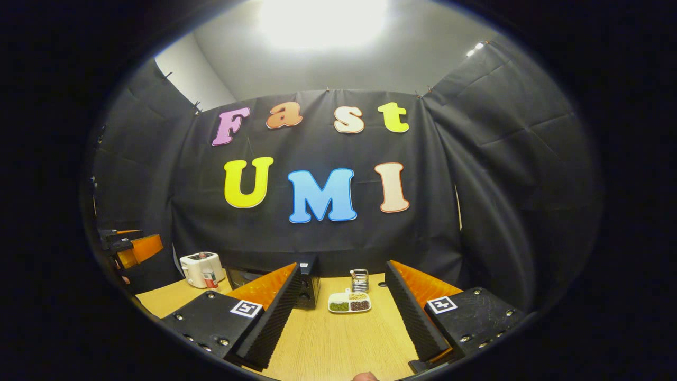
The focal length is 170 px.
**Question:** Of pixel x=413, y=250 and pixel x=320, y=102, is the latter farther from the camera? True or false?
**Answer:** true

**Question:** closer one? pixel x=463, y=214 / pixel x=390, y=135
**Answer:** pixel x=463, y=214

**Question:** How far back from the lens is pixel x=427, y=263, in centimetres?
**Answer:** 79.5 cm

